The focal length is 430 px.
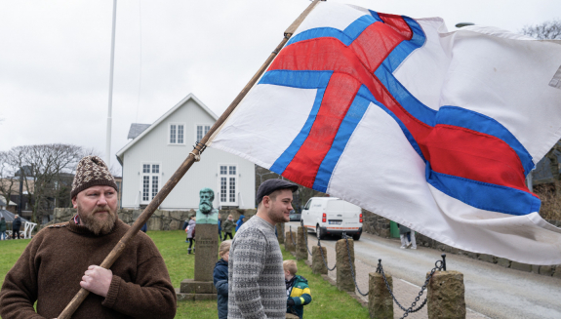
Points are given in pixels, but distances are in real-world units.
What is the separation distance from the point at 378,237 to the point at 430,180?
855 inches

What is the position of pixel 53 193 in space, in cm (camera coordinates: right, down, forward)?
(-2326, 349, 4401)

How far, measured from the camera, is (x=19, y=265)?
241 centimetres

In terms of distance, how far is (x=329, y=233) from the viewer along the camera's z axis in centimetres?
2181

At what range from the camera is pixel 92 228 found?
243 cm

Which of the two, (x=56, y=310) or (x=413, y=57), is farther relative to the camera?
(x=413, y=57)

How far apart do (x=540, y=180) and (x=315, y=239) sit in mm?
17112

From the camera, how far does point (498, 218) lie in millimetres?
2623

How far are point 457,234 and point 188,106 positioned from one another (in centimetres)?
3014

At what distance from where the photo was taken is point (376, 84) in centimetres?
339

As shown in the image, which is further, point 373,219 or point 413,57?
point 373,219

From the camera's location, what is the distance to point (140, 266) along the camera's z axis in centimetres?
248

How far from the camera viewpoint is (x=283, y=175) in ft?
9.71

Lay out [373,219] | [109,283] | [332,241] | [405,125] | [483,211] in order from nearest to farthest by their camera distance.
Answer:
[109,283]
[483,211]
[405,125]
[332,241]
[373,219]

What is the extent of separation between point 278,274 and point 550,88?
227 centimetres

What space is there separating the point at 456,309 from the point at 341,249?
14.6 ft

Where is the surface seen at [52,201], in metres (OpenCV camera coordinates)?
(-28.04, 5.15, 52.82)

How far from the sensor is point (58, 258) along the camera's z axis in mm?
2361

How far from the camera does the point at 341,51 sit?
3486 mm

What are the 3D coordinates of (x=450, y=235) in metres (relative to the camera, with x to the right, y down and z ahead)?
(1.04, 0.47, 2.69)

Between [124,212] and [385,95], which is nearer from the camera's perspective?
[385,95]

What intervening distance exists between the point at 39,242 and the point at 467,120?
9.26 feet

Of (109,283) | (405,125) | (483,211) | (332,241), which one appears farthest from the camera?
(332,241)
